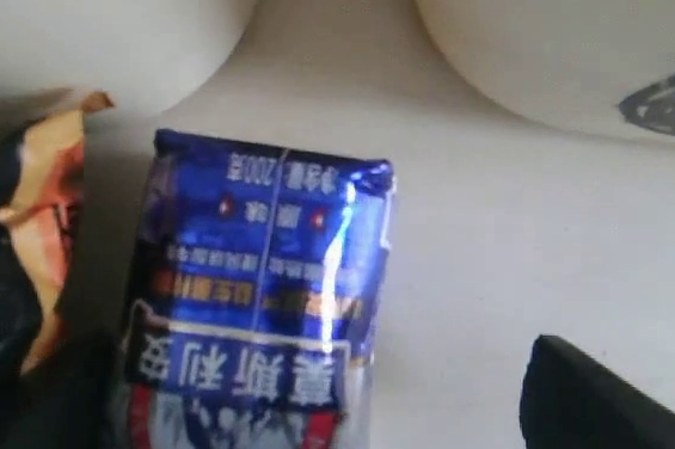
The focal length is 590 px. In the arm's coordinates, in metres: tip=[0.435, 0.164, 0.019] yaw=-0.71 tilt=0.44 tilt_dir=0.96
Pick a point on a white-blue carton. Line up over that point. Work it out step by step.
White-blue carton: pixel (255, 268)
Going straight down, the gripper lands at: (326, 374)
Error right in the picture ~ -0.010 m
Error up in the picture ~ 0.021 m
Picture right, in the arm's axes = (cos(yaw), sin(yaw)) = (cos(-0.71), sin(-0.71)) = (0.758, -0.652)
Picture up, in the arm's axes = (-sin(yaw), cos(yaw)) = (0.652, 0.758)
Move = error right * picture right + error up * picture up = -0.010 * (0.758, -0.652) + 0.021 * (0.652, 0.758) = (0.006, 0.022) m
Goal = tip + move = (0.435, 0.164) + (0.006, 0.022) = (0.441, 0.186) m
Distance to move = sqrt(0.006**2 + 0.022**2) = 0.023 m
Lined up before the move (within 0.02 m)? 0.023 >= 0.02, so no
